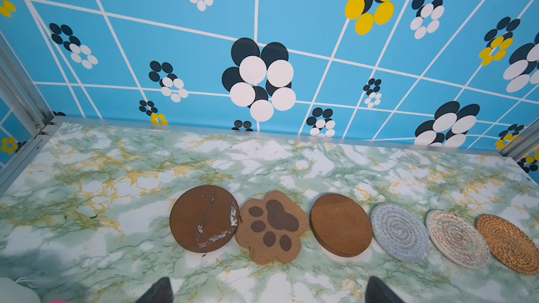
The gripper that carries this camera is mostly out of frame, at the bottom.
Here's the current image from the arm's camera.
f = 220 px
Prompt: Estimate how far the scratched brown disc sits to the left or right of the gripper tips. [centimeters]
Response: 9.9 cm to the left

Prompt: What lateral correction lines the TCP up with the paw (centimeters)?
Response: 1.2 cm to the right

Prompt: How far ahead of your fingertips is the paw, counting only the way the gripper faces (centimeters)?
Response: around 22.7 cm

Prompt: how far in front of the tool tip is the scratched brown disc, along the approach
[centimeters]
Response: around 22.5 cm

